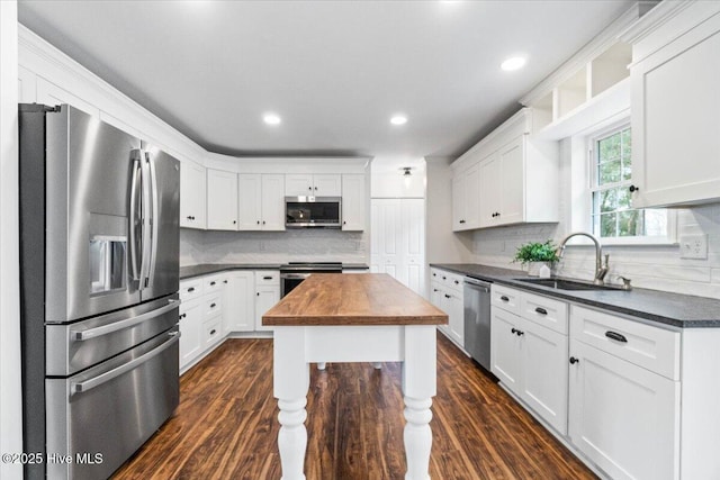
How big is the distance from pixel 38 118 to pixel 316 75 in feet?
5.64

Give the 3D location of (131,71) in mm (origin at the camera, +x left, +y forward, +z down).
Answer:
(1696, 2504, -1250)

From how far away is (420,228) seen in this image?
667 centimetres

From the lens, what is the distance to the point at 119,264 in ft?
5.69

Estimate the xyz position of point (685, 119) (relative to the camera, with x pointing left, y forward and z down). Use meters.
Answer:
(-1.46, 1.52, -0.54)

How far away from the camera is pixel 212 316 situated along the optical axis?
3729mm

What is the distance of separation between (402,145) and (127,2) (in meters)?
3.23

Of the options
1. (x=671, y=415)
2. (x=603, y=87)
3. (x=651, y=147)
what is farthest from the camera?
(x=603, y=87)

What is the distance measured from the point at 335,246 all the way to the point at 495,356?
2.83m

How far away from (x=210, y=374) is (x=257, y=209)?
2.30 meters

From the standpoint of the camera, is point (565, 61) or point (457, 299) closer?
point (565, 61)

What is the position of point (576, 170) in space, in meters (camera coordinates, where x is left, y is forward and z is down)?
(-1.81, 2.82, -0.58)

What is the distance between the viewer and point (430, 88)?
110 inches

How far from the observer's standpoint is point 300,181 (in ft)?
15.5

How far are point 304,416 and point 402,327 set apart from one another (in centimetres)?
51

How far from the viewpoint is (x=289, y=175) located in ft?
15.4

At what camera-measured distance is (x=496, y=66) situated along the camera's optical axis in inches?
96.6

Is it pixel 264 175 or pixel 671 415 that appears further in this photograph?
pixel 264 175

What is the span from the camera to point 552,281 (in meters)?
2.71

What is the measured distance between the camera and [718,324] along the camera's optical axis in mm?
1226

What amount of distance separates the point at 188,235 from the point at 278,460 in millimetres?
3374

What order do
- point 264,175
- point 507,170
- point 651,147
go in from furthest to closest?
point 264,175
point 507,170
point 651,147

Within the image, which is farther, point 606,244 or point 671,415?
point 606,244
